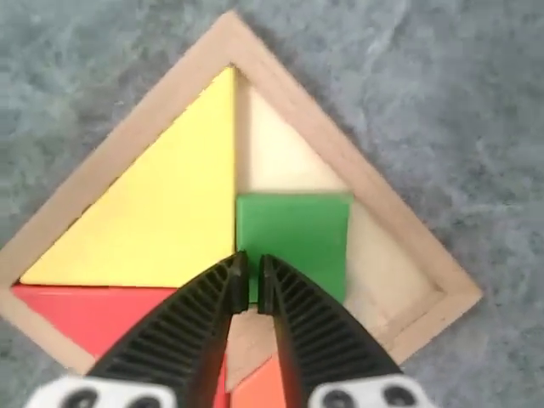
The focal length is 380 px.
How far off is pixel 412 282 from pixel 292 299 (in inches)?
2.14

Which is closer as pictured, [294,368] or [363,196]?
[294,368]

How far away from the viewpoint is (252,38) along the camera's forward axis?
0.113 metres

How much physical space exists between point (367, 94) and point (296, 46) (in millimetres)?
27

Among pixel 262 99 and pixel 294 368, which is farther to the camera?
pixel 262 99

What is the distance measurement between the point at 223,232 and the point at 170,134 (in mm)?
35

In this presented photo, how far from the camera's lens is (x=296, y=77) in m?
0.122

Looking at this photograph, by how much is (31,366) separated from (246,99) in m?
0.127

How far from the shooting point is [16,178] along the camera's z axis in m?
0.129

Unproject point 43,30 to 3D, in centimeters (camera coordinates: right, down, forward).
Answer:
(-6.8, -5.2, 11.8)

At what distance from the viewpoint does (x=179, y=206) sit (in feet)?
0.407

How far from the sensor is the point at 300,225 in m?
0.121

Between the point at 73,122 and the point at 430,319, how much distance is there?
13.5 centimetres

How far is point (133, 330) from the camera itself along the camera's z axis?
9.1cm

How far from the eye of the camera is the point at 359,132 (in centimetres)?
12.6

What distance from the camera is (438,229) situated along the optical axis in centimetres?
13.4

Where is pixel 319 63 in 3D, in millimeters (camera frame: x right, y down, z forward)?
(16, -43, 121)

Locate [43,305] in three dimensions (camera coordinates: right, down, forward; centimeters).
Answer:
(-7.5, 3.6, 13.0)

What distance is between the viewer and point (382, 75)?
12.2cm

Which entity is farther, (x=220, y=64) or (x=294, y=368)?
(x=220, y=64)

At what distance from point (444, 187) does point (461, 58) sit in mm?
41
